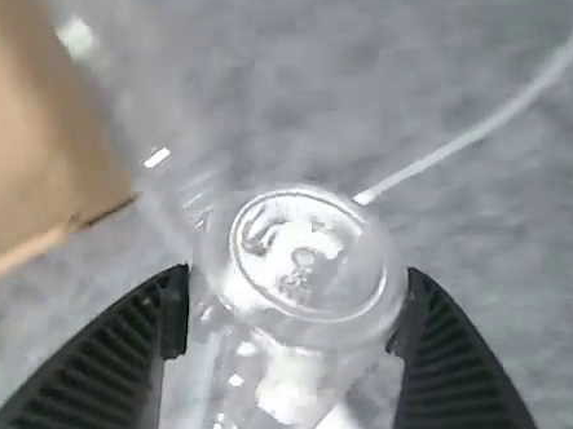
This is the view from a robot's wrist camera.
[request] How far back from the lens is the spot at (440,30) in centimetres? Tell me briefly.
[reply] Close to 19.0 cm.
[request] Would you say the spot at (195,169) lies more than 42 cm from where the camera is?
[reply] no
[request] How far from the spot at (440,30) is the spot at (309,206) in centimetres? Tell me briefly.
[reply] Around 9.6 cm.
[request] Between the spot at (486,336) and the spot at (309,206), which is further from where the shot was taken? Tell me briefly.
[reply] The spot at (486,336) is the farther one.
